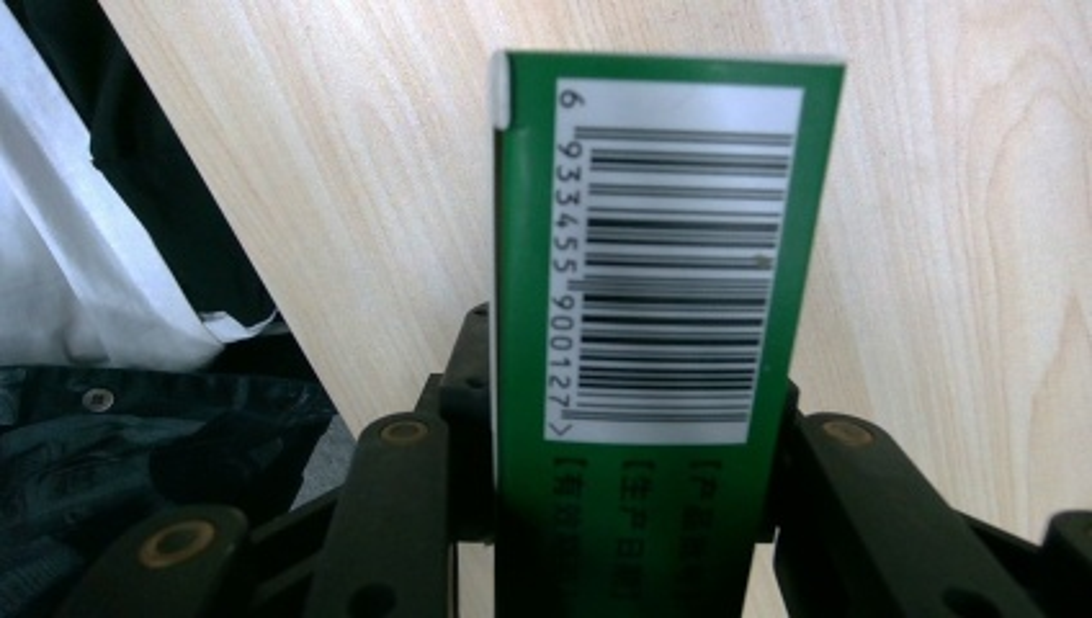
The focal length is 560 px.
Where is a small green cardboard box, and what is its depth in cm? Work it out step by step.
Position in the image: (658, 320)
Opposite edges: (492, 334), (791, 337)
Span in the image = √((791 − 492)² + (337 − 334)²) = 299 px
Physical span ≈ 3.4 cm
Distance from the camera = focal length × physical span / span in the image = 560 × 3.4 / 299 = 6.4 cm
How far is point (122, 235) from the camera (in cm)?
25.2
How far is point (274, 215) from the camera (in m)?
0.19
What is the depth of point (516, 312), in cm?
6.2
